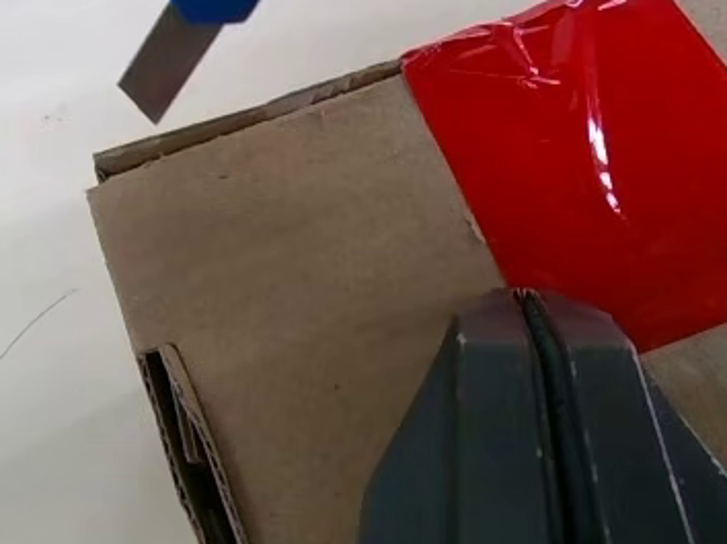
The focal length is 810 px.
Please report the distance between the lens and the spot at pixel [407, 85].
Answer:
~118 mm.
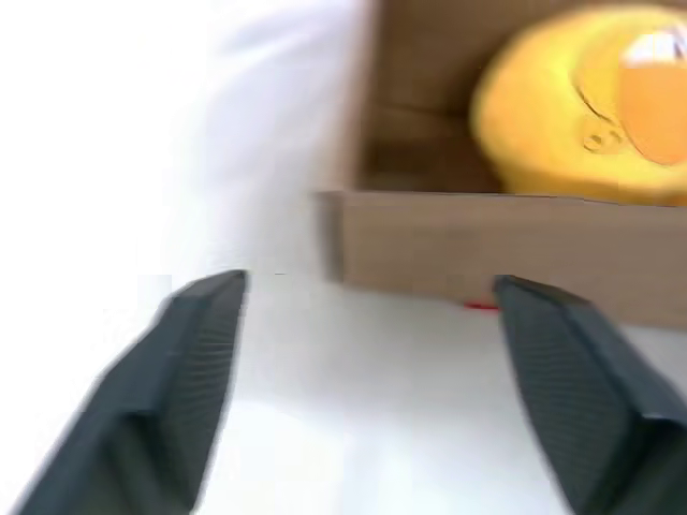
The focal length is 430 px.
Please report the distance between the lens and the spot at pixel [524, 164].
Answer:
~143 mm.
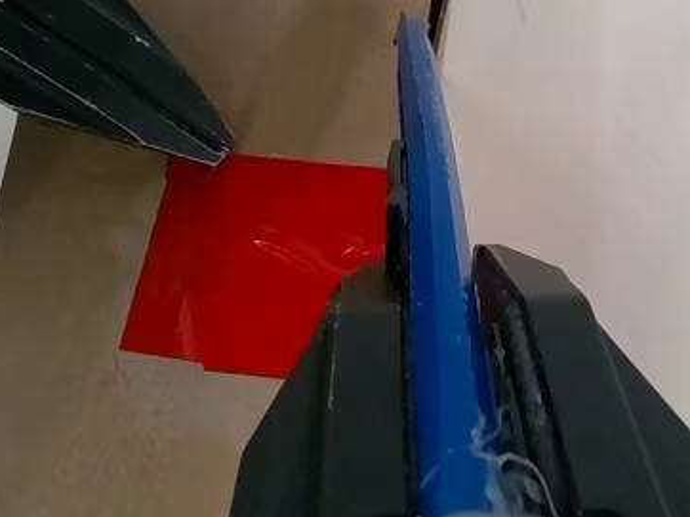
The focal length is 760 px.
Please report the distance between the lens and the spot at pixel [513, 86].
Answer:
~214 mm.
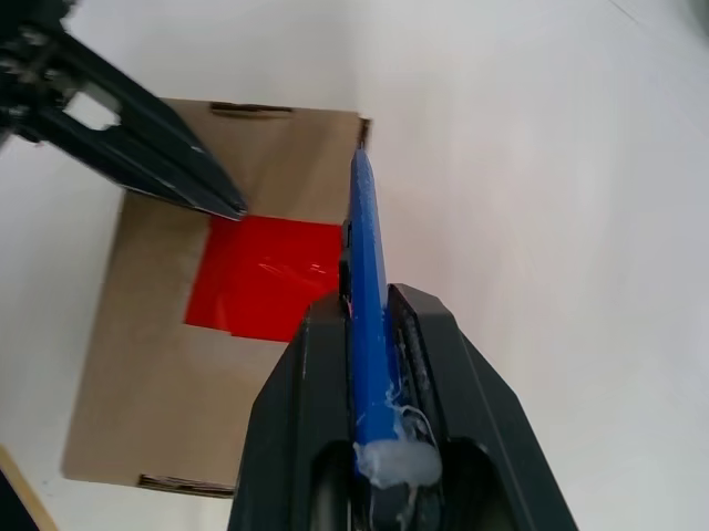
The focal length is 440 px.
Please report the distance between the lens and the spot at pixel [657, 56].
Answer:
~228 mm.
